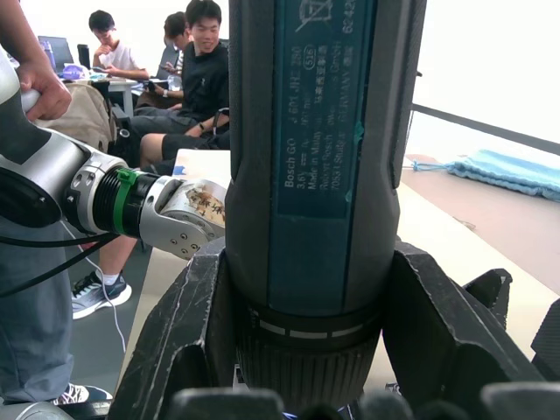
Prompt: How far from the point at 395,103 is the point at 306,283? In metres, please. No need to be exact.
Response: About 0.04 m.

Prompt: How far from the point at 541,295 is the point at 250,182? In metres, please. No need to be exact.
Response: About 0.37 m.

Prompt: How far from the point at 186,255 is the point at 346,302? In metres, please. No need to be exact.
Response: About 0.22 m.

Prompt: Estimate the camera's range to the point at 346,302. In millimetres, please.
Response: About 70 mm.

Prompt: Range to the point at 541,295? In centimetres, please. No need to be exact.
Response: About 32 cm.

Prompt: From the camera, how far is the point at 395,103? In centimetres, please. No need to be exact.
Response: About 6 cm.

